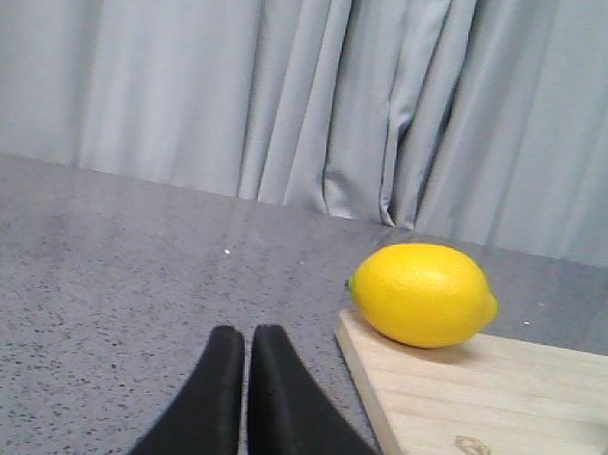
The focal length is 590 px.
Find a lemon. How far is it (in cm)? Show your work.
Pixel: (424, 295)
Edge pixels: (352, 295), (493, 295)
Span in pixels = 493 - 352 = 141 px
Physical span: about 8.6 cm
Depth = focal length * physical span / span in pixels = 590 * 8.6 / 141 = 36.0 cm
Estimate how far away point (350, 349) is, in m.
0.378
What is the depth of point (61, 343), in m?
0.336
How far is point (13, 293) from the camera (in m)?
0.381
